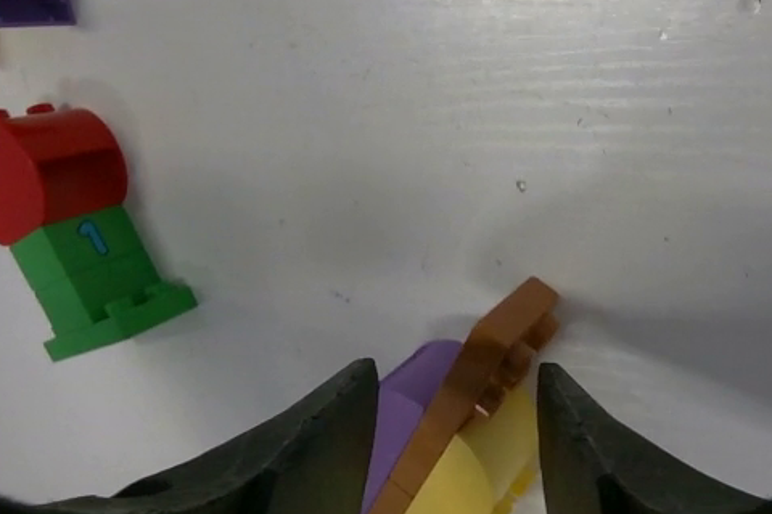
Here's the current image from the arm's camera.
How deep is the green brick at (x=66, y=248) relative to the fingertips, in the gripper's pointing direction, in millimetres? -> 76 millimetres
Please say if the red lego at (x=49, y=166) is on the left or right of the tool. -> left
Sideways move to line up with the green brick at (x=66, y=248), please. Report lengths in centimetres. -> 14.3 centimetres to the left
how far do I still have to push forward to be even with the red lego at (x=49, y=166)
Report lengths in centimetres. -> 8.8 centimetres
